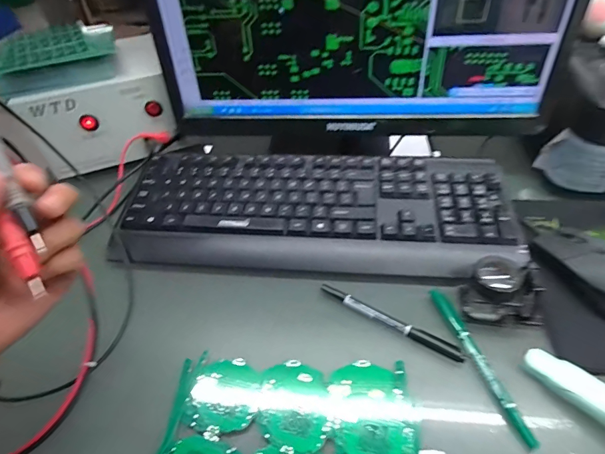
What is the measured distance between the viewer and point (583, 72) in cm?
41.1

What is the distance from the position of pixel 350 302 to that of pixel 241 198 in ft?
0.563

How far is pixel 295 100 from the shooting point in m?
0.440

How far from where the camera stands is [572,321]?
1.135ft

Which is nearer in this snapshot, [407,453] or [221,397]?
[407,453]

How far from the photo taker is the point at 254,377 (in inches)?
12.32

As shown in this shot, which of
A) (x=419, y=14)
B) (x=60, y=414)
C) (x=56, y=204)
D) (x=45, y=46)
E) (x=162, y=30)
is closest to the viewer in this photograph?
(x=56, y=204)

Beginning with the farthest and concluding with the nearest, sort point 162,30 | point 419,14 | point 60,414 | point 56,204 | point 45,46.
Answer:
point 45,46 → point 162,30 → point 419,14 → point 60,414 → point 56,204

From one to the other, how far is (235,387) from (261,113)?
316 millimetres

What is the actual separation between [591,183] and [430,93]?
8.41 inches

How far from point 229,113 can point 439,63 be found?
24.7 cm

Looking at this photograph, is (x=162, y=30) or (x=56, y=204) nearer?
(x=56, y=204)

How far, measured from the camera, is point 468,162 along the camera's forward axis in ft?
1.449

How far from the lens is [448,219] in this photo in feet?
1.280

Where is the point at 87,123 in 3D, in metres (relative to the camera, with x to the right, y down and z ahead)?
(-0.276, -0.133, 0.475)

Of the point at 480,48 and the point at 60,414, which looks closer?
the point at 60,414

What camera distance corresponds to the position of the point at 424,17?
37.1cm

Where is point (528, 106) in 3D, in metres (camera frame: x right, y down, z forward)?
(0.250, -0.134, 0.410)

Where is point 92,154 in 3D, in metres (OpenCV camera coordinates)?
(-0.283, -0.097, 0.499)

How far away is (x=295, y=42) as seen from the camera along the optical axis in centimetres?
40.0

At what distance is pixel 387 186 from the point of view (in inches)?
16.63

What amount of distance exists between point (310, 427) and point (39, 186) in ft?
0.832

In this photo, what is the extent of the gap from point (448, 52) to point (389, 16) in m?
0.073
